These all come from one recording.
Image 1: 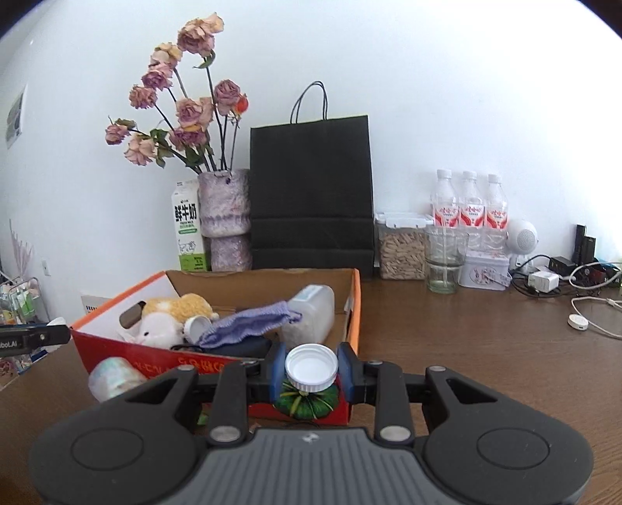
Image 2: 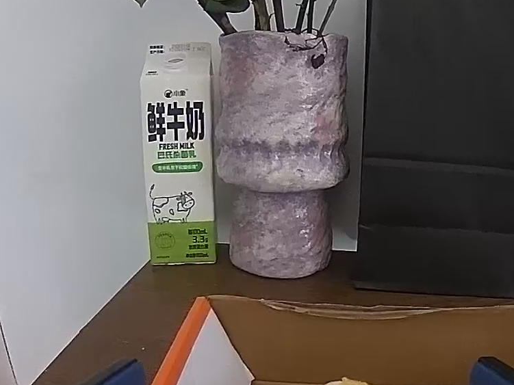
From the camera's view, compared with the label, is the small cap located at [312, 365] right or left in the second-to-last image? left
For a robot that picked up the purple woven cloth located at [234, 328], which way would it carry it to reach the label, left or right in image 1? right
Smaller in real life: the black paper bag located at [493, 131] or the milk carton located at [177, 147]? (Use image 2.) milk carton
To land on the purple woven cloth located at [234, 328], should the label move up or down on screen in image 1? down
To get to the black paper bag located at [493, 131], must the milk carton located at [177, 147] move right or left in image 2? right
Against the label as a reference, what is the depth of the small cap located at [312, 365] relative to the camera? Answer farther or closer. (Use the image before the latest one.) closer
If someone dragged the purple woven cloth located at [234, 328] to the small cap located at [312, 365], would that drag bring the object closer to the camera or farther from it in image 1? closer
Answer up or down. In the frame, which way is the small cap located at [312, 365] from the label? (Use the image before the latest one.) down
